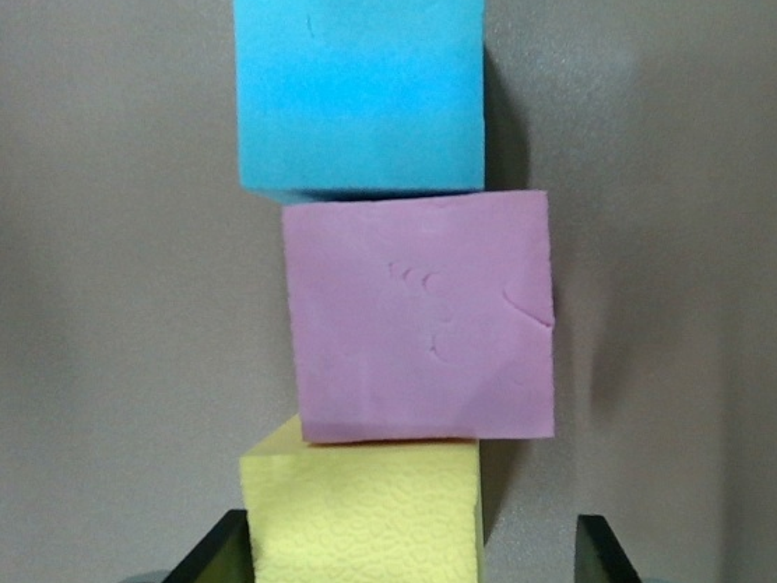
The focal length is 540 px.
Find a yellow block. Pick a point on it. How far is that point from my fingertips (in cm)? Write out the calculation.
Where the fingertips would meet: at (417, 542), depth ≈ 16.4 cm
Yellow block: at (366, 555), depth ≈ 13.3 cm
Forward = object depth - fingertip depth = 13.3 - 16.4 = -3.1 cm
Right of the fingertips ≈ -1.1 cm
Down from the fingertips ≈ -0.8 cm
Distance = √(forward² + right² + down²) = √((-3.1)² + (-1.1)² + (-0.8)²) = 3.4 cm
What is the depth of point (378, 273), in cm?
13.0
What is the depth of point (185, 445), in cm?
19.6
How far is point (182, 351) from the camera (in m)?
0.19
